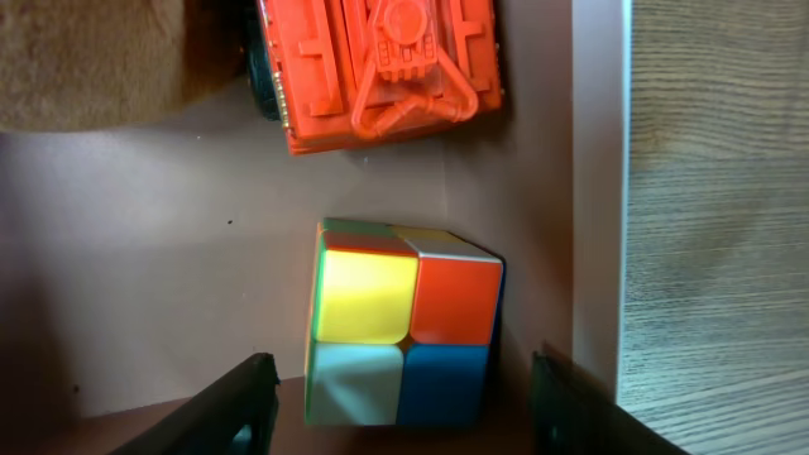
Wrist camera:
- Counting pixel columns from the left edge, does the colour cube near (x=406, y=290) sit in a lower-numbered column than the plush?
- No.
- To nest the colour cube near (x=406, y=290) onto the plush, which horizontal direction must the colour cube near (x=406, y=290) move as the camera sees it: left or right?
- Left.
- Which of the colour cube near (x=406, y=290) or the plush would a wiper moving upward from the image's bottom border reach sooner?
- The colour cube.
